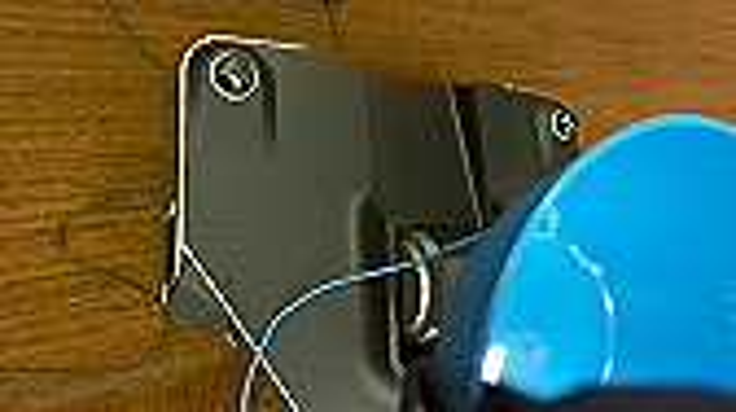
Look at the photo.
> Taking depth into account, what's the distance between point (238, 304) and the blue bowl at (619, 273)?
0.343 m
> Between the blue bowl at (619, 273) and point (269, 89), how much farther out is the latter?
0.297 m
> Work out how far point (291, 116) is from the camera's viewpoint.
0.475 m
> Check whether point (633, 221) lies at a greater depth than point (352, 208).
no
